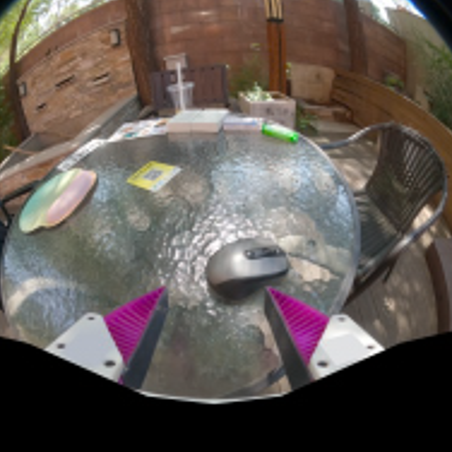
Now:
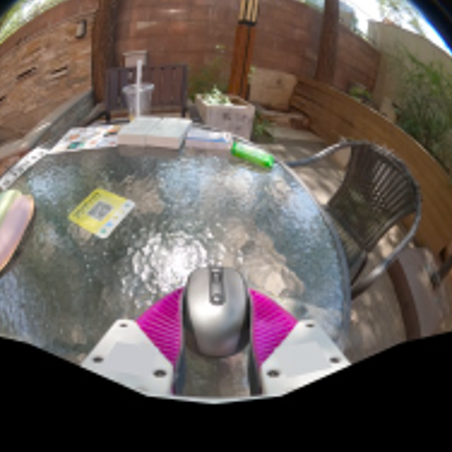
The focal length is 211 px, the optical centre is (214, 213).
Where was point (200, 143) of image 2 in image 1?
[235, 126]
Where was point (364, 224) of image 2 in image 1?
[398, 206]
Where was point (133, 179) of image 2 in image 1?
[181, 158]
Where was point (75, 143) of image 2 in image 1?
[130, 133]
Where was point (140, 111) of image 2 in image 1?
[184, 106]
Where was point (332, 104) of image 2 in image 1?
[370, 95]
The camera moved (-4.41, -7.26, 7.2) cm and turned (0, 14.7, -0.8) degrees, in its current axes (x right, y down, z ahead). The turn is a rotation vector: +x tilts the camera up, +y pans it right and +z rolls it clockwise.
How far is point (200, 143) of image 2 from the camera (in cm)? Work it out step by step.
Same point in image 1: (235, 126)
Lens distortion: too large to triangulate
Depth by eye ≈ 45.2 cm
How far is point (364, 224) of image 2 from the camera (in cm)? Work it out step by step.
Same point in image 1: (398, 206)
Lens distortion: too large to triangulate
Depth by eye ≈ 76.0 cm
